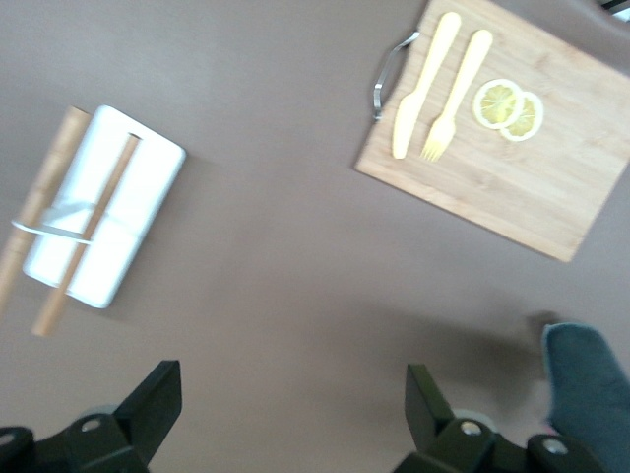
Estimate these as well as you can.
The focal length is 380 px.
How long is a straight line from the fingertips to the grey cloth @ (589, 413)? (Unit: centimeters) Round it.
Answer:
41 cm
